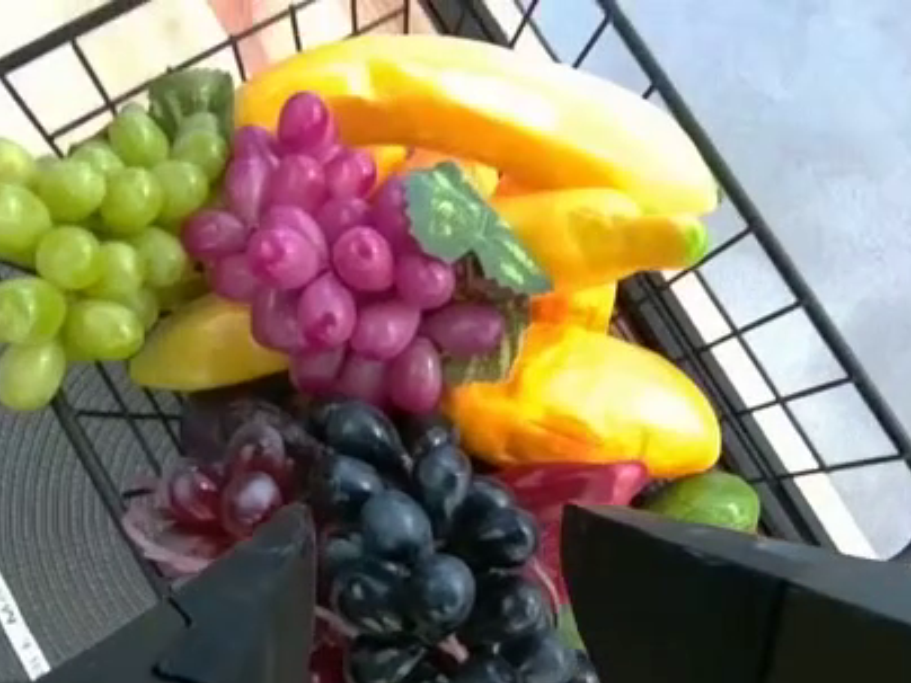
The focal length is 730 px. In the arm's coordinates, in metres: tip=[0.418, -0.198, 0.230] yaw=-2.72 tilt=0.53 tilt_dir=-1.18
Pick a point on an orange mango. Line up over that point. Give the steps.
Orange mango: pixel (587, 406)
Spot straight below the gripper: (411, 533)
Offset right in the picture ≈ 0.061 m
Offset up in the picture ≈ 0.042 m
Picture right, in the arm's axes = (cos(yaw), sin(yaw)) = (cos(-2.72), sin(-2.72)) = (-0.912, -0.409)
Picture up, in the arm's axes = (-sin(yaw), cos(yaw)) = (0.409, -0.912)
Move = offset right · picture right + offset up · picture up = 0.061 · (-0.912, -0.409) + 0.042 · (0.409, -0.912) = (-0.038, -0.063) m
New position = tip + move = (0.418, -0.198) + (-0.038, -0.063) = (0.380, -0.261) m
Length of the move = √((-0.038)² + (-0.063)²) = 0.074 m
Lined up before moving (within 0.02 m)? 0.074 ≥ 0.02, so no
